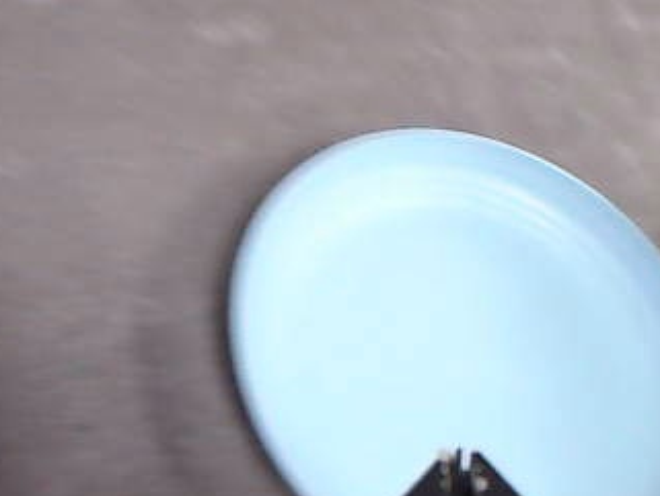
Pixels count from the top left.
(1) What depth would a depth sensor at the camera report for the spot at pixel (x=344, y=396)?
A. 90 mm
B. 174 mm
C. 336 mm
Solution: C
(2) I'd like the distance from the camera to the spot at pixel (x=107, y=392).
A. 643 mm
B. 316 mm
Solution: B
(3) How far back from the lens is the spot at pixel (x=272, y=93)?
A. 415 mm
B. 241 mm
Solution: A
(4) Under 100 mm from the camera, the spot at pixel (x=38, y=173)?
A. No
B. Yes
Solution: A
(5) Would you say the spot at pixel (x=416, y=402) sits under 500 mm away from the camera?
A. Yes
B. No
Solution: A
